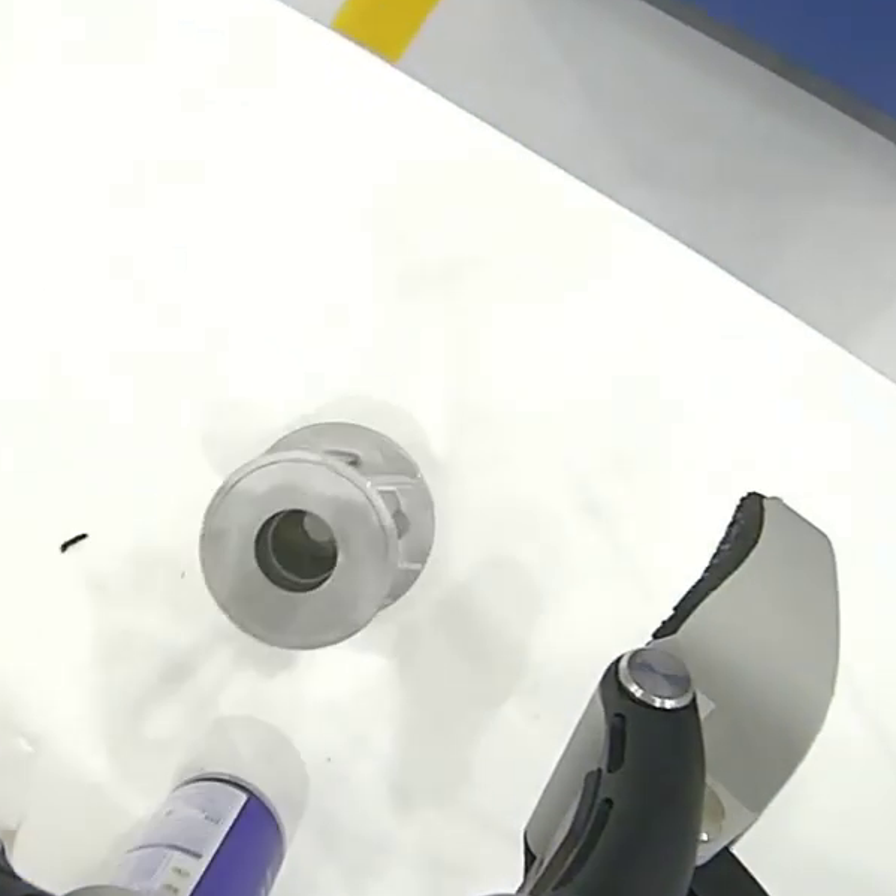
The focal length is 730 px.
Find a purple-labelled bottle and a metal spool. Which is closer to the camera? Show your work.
Purple-labelled bottle: pixel (223, 827), depth ≈ 20.6 cm
Metal spool: pixel (311, 549), depth ≈ 16.5 cm
Depths: 16.5 < 20.6
Closer: metal spool
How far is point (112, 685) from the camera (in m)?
0.240
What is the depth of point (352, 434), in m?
0.210
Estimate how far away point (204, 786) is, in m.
0.227
